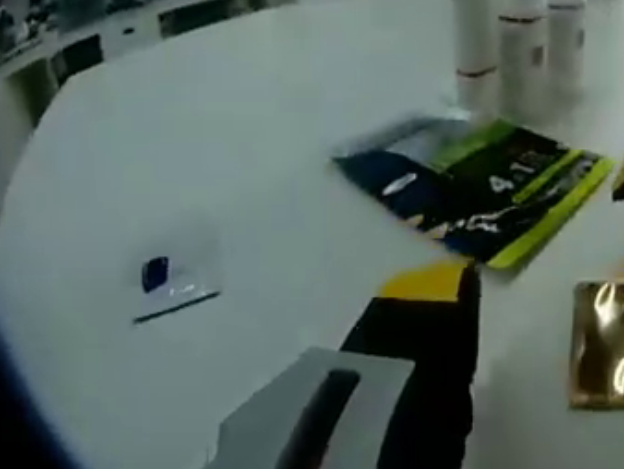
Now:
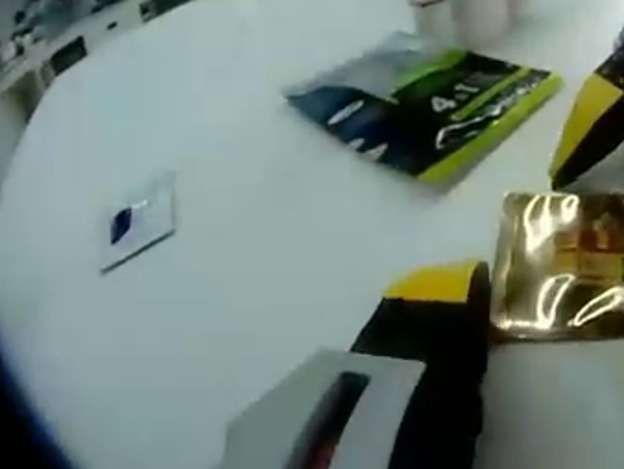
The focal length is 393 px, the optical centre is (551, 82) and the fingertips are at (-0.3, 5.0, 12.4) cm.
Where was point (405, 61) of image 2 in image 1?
[453, 131]
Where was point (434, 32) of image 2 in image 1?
[481, 102]
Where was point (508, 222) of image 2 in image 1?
[579, 308]
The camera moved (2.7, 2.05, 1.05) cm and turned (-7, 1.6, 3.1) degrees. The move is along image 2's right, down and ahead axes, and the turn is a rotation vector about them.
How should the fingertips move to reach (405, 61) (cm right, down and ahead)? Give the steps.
Match in image 1: (453, 131)
Lens distortion: too large to triangulate
Estimated depth ≈ 25.9 cm
Right of the camera ≈ -10.2 cm
Down from the camera ≈ -1.5 cm
Offset = (right, down, depth) - fingertips = (-10.2, -1.5, 25.9) - (-0.3, 5.0, 12.4) = (-9.9, -6.5, 13.5) cm
If I closed now, would that point be between the fingertips? no
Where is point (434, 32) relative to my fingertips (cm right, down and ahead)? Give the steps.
Match in image 1: (481, 102)
Lens distortion: too large to triangulate
Estimated depth ≈ 29.5 cm
Right of the camera ≈ -9.1 cm
Down from the camera ≈ -3.9 cm
Offset = (right, down, depth) - fingertips = (-9.1, -3.9, 29.5) - (-0.3, 5.0, 12.4) = (-8.8, -8.9, 17.1) cm
If I closed now, would that point be between the fingertips? no
